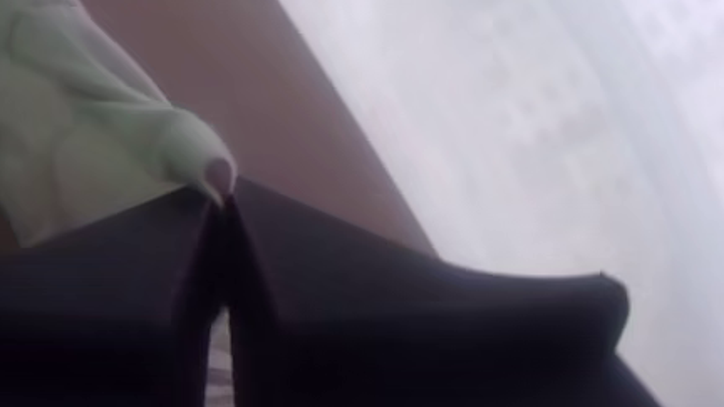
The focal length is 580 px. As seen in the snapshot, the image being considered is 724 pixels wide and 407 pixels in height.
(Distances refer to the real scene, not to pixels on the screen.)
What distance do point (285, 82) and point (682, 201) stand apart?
0.479 m

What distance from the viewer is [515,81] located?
67.3 centimetres

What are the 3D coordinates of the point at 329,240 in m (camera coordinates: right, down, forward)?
(-0.004, 0.004, 0.068)

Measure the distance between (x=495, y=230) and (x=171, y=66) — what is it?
1.643ft

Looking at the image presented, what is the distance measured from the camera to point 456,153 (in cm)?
76.0

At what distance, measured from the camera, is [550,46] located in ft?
2.066

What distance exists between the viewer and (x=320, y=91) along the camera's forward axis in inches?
20.87

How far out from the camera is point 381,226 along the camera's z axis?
531 millimetres

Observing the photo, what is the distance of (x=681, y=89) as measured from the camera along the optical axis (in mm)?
560

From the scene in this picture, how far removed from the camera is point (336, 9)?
0.767 meters

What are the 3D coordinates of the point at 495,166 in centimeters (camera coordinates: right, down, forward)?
(17.3, -4.1, 73.7)

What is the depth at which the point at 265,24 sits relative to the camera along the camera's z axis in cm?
51.1

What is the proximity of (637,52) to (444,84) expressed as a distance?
0.839ft

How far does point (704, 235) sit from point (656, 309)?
12.1 centimetres

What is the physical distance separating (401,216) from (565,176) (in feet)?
0.846

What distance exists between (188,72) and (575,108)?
17.51 inches

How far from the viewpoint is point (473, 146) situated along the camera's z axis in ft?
2.438

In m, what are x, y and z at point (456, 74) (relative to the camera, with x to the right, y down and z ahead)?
(0.122, -0.157, 0.711)
